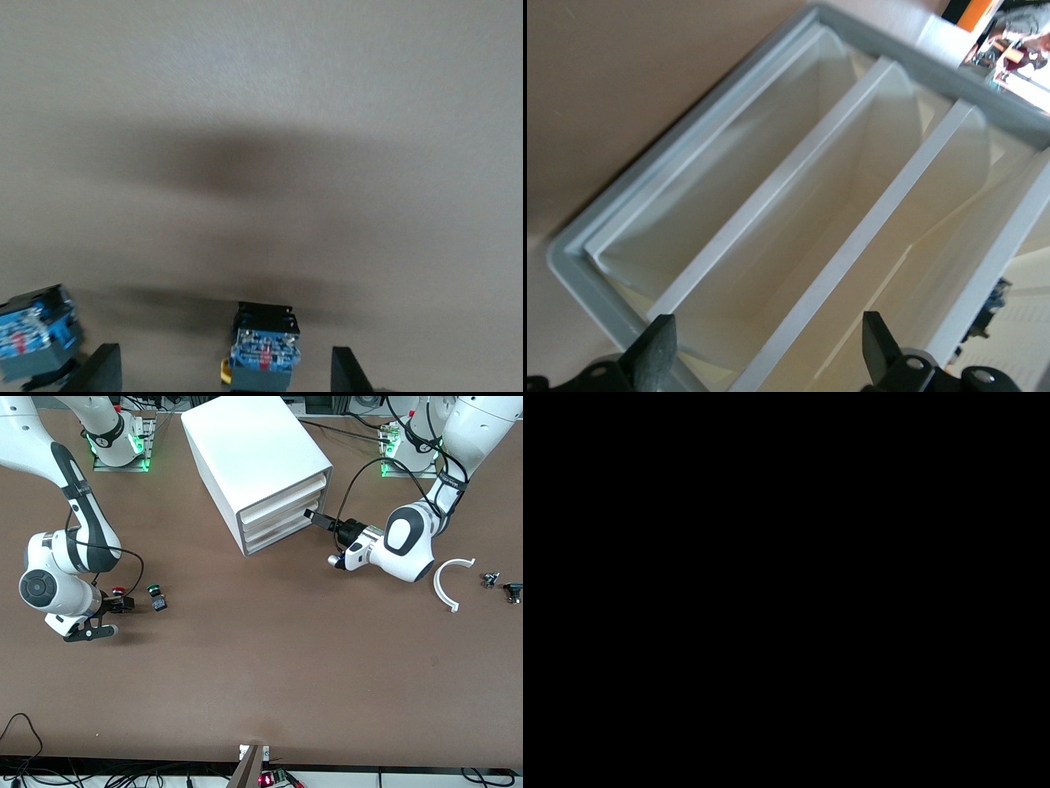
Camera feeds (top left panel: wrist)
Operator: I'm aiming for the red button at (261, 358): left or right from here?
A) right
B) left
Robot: A) right
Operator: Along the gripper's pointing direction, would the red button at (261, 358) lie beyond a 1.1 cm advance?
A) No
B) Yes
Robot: B) Yes
